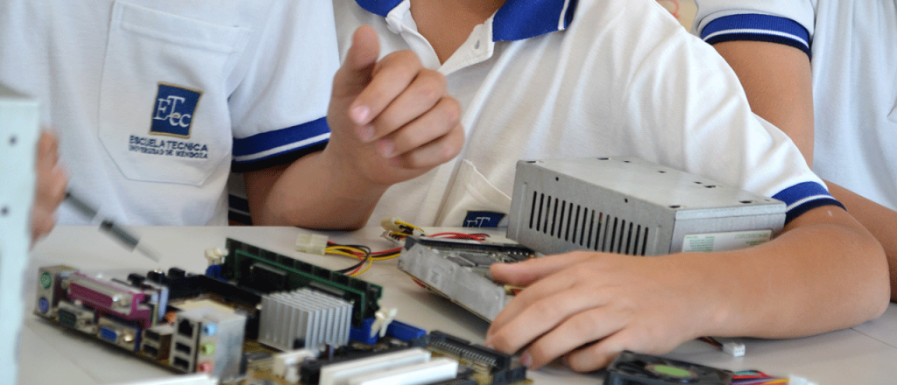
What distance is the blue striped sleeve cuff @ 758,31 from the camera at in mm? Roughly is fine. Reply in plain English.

The depth of the blue striped sleeve cuff @ 758,31 is 1017 millimetres.

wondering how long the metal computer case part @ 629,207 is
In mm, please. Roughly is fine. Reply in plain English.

In the real world, the longest dimension of the metal computer case part @ 629,207 is about 169 millimetres.

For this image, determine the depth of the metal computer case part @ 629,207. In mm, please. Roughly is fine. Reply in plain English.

The picture puts the metal computer case part @ 629,207 at a depth of 658 millimetres.

